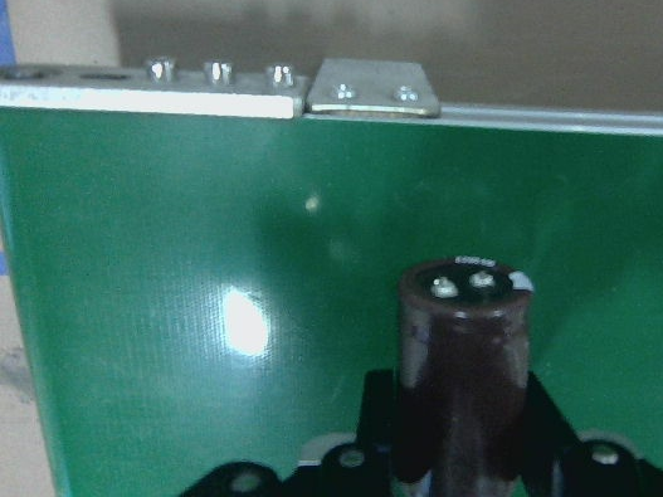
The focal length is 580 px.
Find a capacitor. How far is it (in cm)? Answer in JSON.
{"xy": [462, 374], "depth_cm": 12.7}
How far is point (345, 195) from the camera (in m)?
0.151
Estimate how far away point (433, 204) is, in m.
0.154
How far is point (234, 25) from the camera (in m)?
0.200
